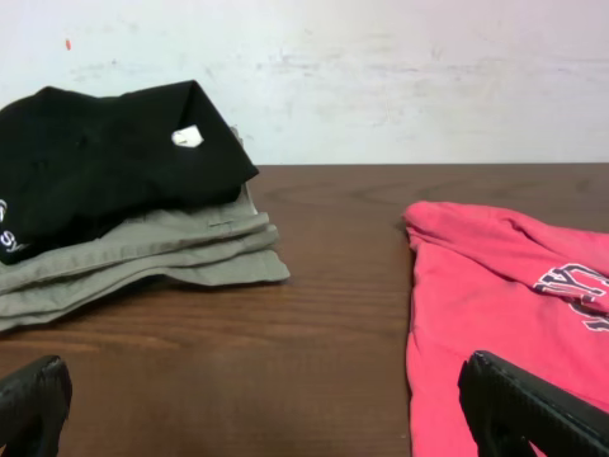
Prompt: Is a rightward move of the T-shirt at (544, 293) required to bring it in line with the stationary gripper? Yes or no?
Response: No

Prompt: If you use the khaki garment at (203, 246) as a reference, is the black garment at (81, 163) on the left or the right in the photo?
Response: Left

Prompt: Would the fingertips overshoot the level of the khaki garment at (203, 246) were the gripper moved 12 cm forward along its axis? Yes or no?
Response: No

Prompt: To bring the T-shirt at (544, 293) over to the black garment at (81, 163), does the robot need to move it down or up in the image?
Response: Up

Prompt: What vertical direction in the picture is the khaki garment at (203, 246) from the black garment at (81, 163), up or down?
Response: Down

